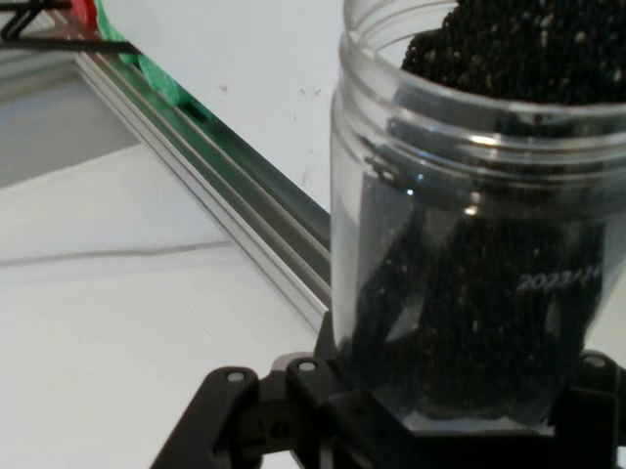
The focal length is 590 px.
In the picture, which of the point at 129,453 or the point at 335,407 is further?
the point at 129,453

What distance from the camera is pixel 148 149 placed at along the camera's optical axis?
868 mm

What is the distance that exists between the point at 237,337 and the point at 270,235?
0.380 ft

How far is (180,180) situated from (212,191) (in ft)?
0.357

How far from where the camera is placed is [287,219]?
0.661 metres

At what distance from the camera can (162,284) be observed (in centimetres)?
69.7

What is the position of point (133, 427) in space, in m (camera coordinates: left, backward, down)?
(0.171, -0.568, 0.184)

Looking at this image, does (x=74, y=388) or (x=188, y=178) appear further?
(x=188, y=178)

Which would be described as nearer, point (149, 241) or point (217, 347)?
point (217, 347)

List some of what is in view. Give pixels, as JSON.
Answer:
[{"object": "clear plastic jar", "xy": [469, 244]}]

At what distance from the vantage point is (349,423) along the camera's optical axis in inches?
4.11

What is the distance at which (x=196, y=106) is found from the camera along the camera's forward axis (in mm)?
841

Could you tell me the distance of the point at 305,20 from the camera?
1.308ft

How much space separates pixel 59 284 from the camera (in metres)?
0.694

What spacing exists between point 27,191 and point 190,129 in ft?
0.778

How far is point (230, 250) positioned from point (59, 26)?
0.573 meters

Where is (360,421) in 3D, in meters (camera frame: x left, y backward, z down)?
(-0.008, -0.105, 0.033)

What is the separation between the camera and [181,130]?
80.2 centimetres
